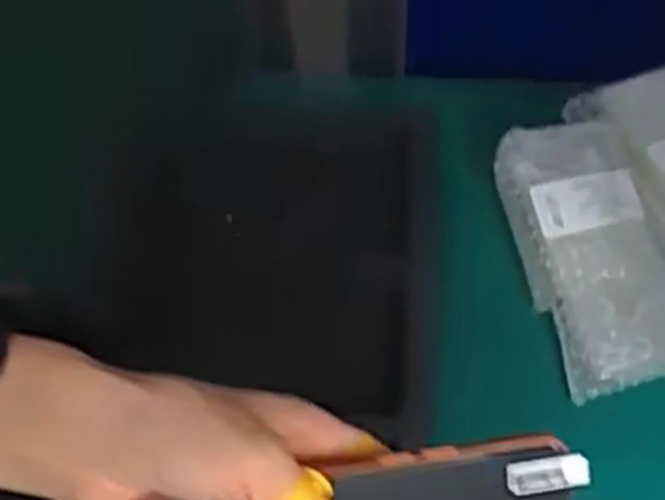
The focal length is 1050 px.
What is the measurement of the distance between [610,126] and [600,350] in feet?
0.534

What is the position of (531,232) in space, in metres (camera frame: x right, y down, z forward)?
(0.128, -0.011, 0.665)

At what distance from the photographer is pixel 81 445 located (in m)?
0.361

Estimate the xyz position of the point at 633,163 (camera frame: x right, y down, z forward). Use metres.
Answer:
(0.196, -0.056, 0.667)

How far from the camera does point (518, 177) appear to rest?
0.681m

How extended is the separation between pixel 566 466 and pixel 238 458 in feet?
0.412

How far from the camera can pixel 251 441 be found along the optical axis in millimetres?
356

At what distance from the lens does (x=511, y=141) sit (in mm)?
687

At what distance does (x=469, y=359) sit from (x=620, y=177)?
0.155 m

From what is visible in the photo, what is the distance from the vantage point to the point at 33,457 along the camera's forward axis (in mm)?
363

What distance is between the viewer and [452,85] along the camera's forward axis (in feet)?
2.460

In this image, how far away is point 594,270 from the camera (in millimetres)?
634

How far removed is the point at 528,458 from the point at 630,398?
0.278 m

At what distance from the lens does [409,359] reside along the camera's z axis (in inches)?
27.60

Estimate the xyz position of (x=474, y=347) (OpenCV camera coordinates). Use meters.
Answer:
(0.095, 0.065, 0.689)

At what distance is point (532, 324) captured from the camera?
670 millimetres

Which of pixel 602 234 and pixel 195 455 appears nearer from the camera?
pixel 195 455

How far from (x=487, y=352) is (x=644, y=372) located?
4.25 inches

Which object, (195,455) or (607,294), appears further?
(607,294)

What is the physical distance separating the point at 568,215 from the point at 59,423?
1.263 ft
